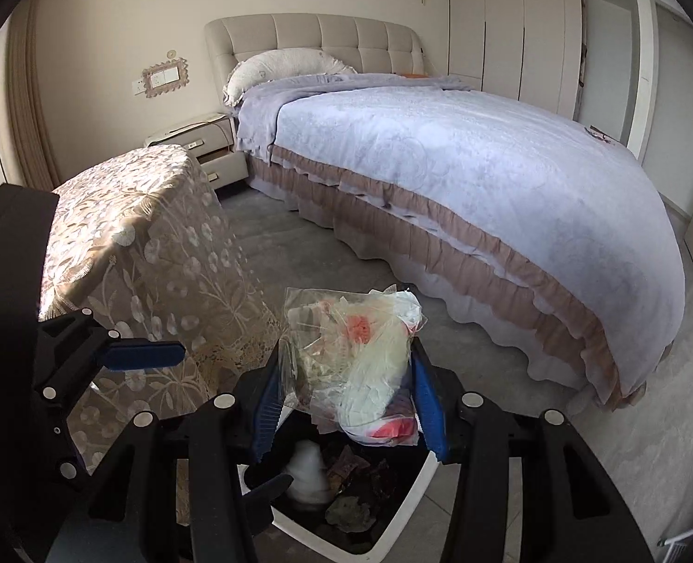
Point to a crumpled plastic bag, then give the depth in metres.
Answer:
(349,358), 0.092 metres

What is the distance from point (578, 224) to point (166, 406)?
0.626 meters

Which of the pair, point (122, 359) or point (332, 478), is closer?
point (122, 359)

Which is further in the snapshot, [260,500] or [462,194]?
[462,194]

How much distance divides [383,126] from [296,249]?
0.564 meters

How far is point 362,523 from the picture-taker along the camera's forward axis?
1.215 feet

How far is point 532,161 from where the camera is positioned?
0.429m

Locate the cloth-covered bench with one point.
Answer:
(131, 232)

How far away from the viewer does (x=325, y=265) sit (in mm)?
972

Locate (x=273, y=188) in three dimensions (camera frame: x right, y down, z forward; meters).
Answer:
(-0.341, -0.433, 1.262)

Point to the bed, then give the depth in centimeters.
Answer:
(443, 157), 54.6 centimeters

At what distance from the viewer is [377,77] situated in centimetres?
140.1

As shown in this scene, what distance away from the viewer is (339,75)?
1.356m

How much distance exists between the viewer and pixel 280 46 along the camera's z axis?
1288mm

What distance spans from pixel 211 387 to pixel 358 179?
25.54 inches

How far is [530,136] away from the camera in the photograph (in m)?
0.568

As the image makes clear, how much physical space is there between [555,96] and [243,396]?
125.05 inches

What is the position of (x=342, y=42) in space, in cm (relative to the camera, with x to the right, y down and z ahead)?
(-3.6, -170.1, 151.3)

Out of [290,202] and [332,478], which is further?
[290,202]

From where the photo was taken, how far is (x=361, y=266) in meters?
0.959
